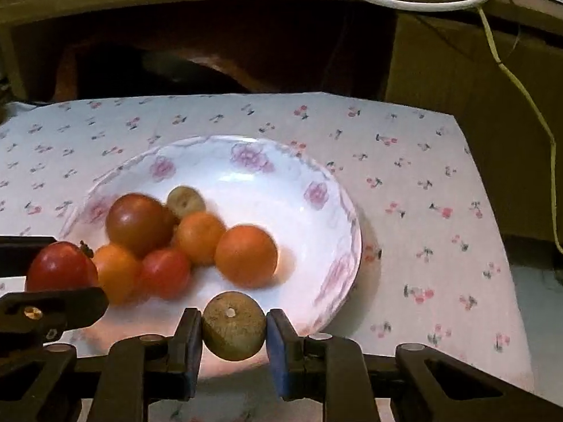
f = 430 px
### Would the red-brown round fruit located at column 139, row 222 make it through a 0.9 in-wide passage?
No

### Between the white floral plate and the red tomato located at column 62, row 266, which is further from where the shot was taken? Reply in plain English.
Comparing how far the red tomato located at column 62, row 266 and the white floral plate are from the camera, the farther is the white floral plate.

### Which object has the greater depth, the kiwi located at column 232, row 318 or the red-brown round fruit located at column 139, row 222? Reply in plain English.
Depth comparison of the kiwi located at column 232, row 318 and the red-brown round fruit located at column 139, row 222: the farther is the red-brown round fruit.

